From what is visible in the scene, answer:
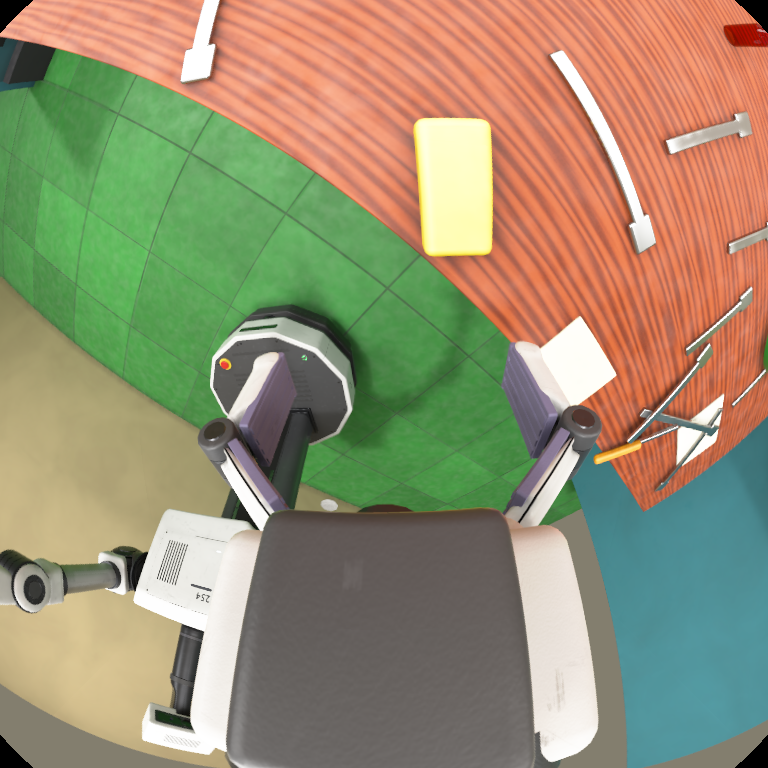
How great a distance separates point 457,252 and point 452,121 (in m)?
0.111

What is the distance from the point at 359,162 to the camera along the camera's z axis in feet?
0.719

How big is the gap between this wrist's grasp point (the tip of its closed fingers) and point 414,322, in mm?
1076

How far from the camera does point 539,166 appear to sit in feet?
0.683

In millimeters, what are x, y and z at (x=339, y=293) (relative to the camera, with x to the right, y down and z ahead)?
(-163, -332, 1110)

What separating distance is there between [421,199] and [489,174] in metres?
0.059

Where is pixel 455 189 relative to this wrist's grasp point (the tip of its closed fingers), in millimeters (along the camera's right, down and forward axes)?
(50, -144, 71)

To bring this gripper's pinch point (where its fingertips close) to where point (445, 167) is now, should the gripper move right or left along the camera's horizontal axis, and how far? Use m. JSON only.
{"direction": "right", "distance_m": 0.041}

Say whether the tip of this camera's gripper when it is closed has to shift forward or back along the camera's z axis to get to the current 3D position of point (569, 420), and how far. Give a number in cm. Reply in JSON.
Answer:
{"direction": "back", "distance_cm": 4.9}

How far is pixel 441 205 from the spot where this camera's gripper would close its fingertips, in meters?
0.161

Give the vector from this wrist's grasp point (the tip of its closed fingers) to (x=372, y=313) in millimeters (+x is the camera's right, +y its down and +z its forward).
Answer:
(-49, -259, 1026)

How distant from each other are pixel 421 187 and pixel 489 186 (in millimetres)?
54

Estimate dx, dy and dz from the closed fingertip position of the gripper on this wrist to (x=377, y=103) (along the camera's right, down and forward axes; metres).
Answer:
(-0.011, -0.222, 0.047)

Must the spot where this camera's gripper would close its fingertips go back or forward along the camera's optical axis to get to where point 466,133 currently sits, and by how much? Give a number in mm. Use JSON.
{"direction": "forward", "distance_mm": 41}

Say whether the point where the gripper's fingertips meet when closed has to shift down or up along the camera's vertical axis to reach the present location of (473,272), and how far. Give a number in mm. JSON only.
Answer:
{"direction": "up", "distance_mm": 101}

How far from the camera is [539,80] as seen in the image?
153 millimetres

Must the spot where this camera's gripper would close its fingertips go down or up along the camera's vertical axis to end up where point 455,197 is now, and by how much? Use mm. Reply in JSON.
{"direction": "up", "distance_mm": 139}

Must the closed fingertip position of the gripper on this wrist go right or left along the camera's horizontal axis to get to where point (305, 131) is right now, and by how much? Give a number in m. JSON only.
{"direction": "left", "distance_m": 0.072}

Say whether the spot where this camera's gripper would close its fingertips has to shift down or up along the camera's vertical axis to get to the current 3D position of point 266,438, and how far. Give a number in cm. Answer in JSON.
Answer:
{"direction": "down", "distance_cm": 2.8}

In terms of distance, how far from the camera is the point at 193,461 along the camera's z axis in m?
1.509
